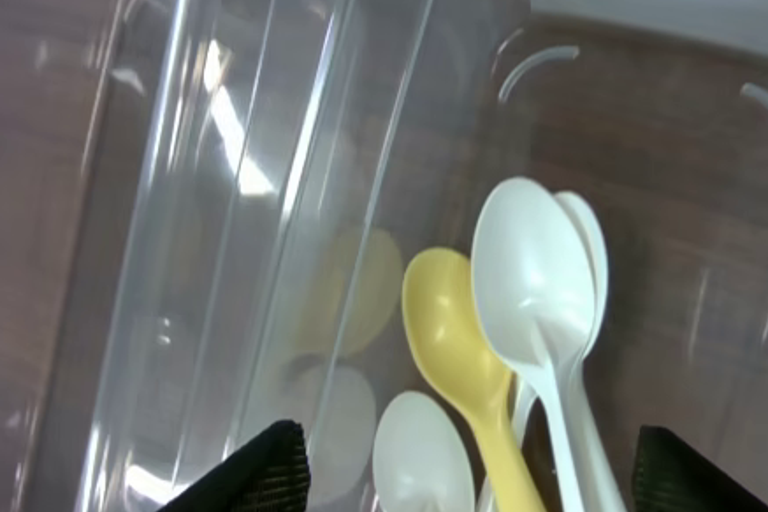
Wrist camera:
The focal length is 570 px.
Fingertips to the white spoon at pixel (422, 465): how far? Answer: 10.9 cm
